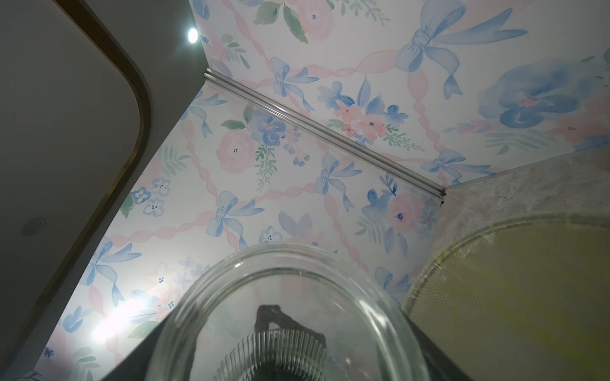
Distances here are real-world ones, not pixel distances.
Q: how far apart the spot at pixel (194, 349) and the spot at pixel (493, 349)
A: roughly 32 cm
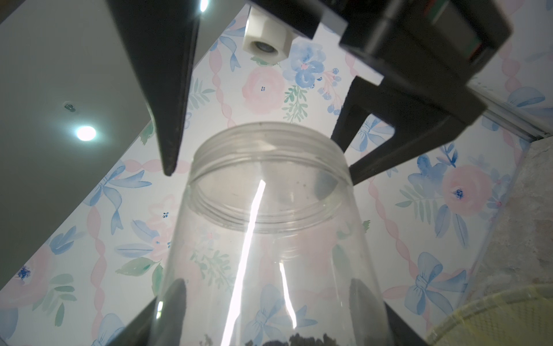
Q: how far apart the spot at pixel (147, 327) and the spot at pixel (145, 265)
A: roughly 55 cm
